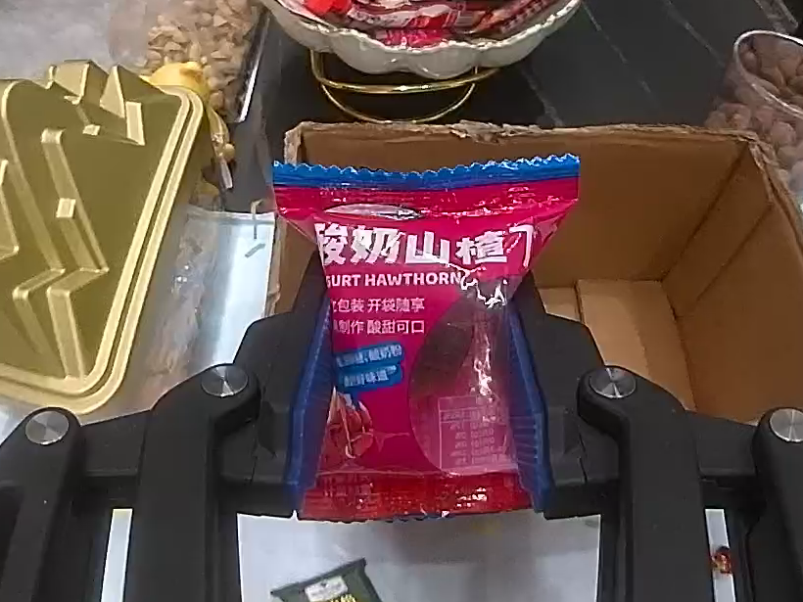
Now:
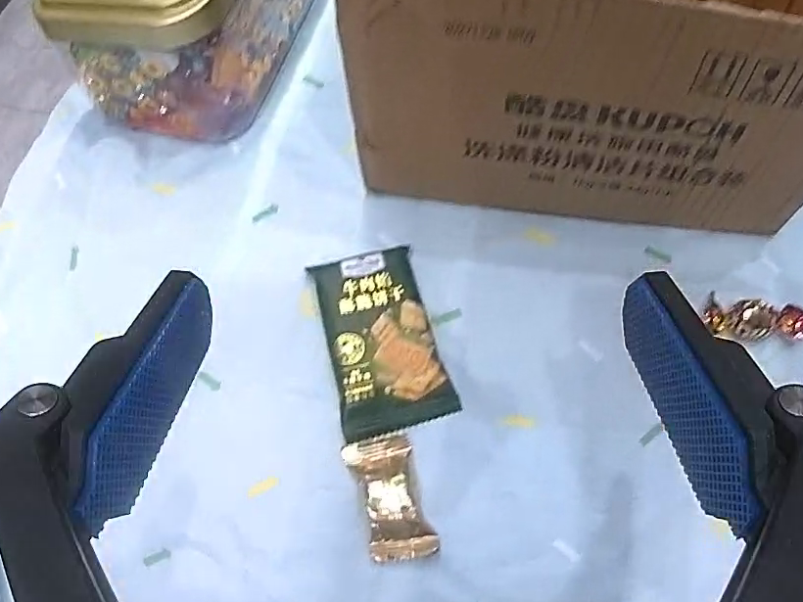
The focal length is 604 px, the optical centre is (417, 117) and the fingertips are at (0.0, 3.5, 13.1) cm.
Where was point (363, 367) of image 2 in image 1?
out of view
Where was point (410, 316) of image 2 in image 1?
out of view
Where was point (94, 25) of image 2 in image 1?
[1, 395]
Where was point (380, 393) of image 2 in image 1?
out of view
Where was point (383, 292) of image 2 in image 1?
out of view
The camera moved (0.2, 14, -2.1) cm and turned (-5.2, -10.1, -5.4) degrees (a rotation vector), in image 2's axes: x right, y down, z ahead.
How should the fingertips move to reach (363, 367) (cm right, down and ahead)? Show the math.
Same point in image 1: out of view, so can't triangulate
Estimated depth ≈ 24.9 cm
Right of the camera ≈ -2.4 cm
Down from the camera ≈ 11.0 cm
Offset = (right, down, depth) − fingertips = (-2.4, 11.0, 24.9) − (0.0, 3.5, 13.1) = (-2.4, 7.5, 11.8) cm
If I closed now, would that point be between the fingertips? no
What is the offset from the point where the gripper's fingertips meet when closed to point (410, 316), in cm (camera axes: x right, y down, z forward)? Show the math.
Same point in image 1: out of view, so can't triangulate
Estimated depth ≈ 26.3 cm
Right of the camera ≈ -0.3 cm
Down from the camera ≈ 9.0 cm
Offset = (right, down, depth) − fingertips = (-0.3, 9.0, 26.3) − (0.0, 3.5, 13.1) = (-0.3, 5.5, 13.2) cm
If I closed now, would that point be between the fingertips? no
